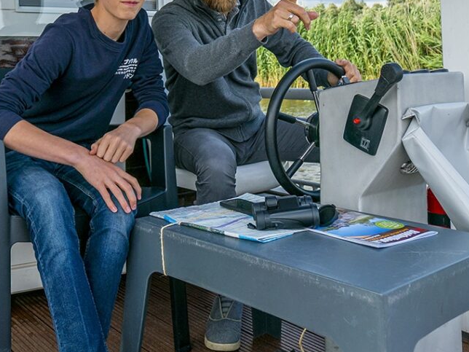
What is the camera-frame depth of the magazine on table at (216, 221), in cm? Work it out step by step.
Edges: (161, 210), (296, 233)
Physical size parallel to the image plane ≈ 31.4 cm
Size in pixels = √((296 - 161)² + (233 - 210)²) = 137 px
Focal length ≈ 620 px
Depth = focal length · physical size / size in pixels = 620 · 31.4 / 137 = 142.1 cm
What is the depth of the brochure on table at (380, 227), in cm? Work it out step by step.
Edges: (310, 230), (436, 232)
Physical size parallel to the image plane ≈ 26.4 cm
Size in pixels = √((436 - 310)² + (232 - 230)²) = 126 px
Depth = focal length · physical size / size in pixels = 620 · 26.4 / 126 = 129.9 cm
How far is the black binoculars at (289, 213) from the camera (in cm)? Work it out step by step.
Edges: (252, 213), (337, 213)
Physical size parallel to the image plane ≈ 18.8 cm
Size in pixels = 337 - 252 = 85 px
Depth = focal length · physical size / size in pixels = 620 · 18.8 / 85 = 137.1 cm
